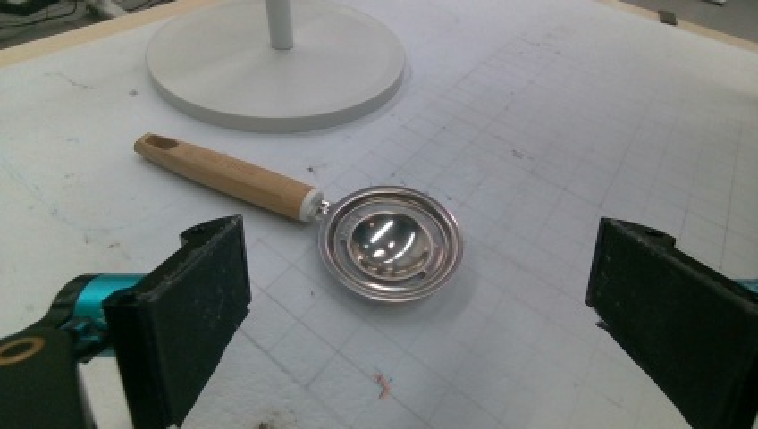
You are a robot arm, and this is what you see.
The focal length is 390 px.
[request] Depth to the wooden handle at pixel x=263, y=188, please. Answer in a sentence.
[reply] From the look of it, the wooden handle at pixel x=263, y=188 is 20.8 cm from the camera.
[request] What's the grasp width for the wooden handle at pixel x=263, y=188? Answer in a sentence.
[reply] The wooden handle at pixel x=263, y=188 has a width of 1.9 cm.
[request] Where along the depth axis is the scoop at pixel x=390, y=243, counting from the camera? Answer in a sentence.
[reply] From the lens, the scoop at pixel x=390, y=243 is about 20.0 cm away.
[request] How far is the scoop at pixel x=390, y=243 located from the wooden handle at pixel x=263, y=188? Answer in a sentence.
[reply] Going straight from the scoop at pixel x=390, y=243 to the wooden handle at pixel x=263, y=188 covers 7.4 cm.
